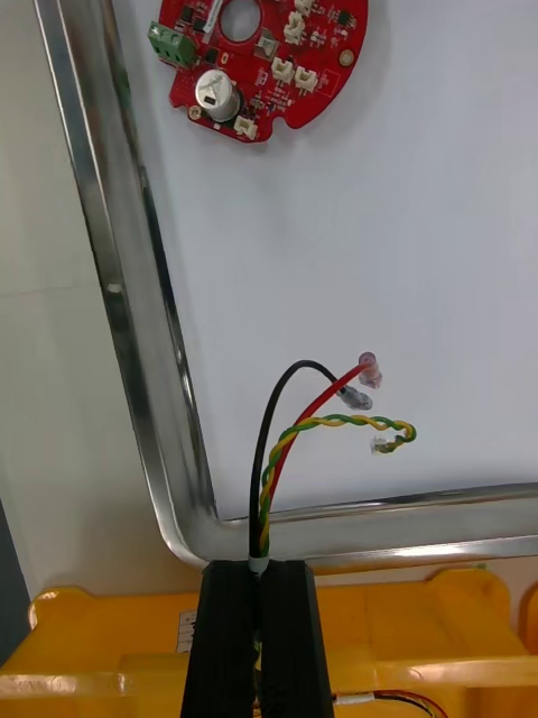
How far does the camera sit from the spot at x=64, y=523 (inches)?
The camera is 10.6 in from the spot at x=64, y=523.
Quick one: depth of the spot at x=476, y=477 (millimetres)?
Somewhere near 239 mm.
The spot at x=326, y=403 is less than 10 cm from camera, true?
no
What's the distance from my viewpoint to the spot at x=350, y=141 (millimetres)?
It's 204 mm away.
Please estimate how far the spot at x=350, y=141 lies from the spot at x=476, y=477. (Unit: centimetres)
About 18.5 cm, straight-line.
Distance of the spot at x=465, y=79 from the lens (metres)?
Estimated at 0.195 m.
